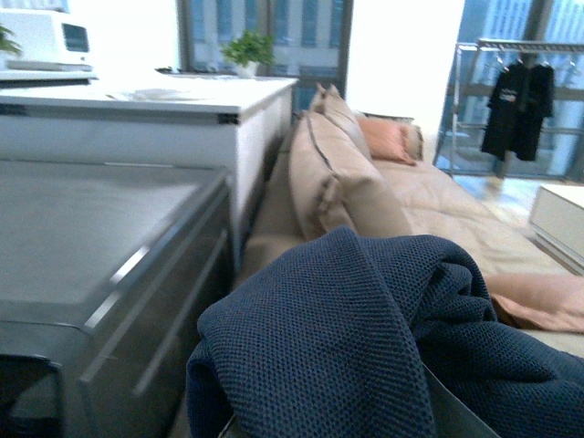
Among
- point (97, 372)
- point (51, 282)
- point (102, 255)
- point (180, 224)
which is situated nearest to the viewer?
point (97, 372)

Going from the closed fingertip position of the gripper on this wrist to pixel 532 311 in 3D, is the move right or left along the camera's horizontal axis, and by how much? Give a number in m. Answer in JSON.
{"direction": "right", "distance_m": 0.407}

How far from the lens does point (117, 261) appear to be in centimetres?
34.8

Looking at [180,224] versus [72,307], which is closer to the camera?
[72,307]

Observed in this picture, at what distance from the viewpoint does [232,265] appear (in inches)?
29.32

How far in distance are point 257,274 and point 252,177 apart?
2.775ft

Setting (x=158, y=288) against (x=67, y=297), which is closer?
(x=67, y=297)

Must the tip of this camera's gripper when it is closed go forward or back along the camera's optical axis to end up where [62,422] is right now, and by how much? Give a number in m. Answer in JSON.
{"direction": "forward", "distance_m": 0.127}

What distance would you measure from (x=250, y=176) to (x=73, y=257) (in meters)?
0.57

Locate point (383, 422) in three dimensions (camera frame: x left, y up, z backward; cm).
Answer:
(-1.5, -3.3, -5.9)

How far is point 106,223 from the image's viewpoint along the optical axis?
1.443 feet

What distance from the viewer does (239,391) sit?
0.203 ft

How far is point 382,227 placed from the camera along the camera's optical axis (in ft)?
1.90

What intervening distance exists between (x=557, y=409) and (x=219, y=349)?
0.07 m

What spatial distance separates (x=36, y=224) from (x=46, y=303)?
0.664 ft

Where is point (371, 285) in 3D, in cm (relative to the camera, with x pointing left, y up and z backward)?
(-1.6, -1.3, -7.4)

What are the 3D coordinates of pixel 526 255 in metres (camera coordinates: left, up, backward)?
(-0.749, -0.104, -1.150)

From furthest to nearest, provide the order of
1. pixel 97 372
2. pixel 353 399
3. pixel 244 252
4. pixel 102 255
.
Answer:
1. pixel 244 252
2. pixel 102 255
3. pixel 97 372
4. pixel 353 399

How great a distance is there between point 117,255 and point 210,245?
0.23 meters

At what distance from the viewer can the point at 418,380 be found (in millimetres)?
63

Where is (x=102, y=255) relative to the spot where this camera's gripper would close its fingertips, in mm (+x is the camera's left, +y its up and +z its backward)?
(196, -9, -259)

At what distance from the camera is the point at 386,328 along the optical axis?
67mm

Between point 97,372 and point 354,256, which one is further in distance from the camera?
point 97,372

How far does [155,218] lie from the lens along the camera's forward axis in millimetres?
459

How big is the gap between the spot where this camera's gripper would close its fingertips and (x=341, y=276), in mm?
25

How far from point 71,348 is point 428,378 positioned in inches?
9.73

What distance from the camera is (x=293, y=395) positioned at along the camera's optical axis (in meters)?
0.06
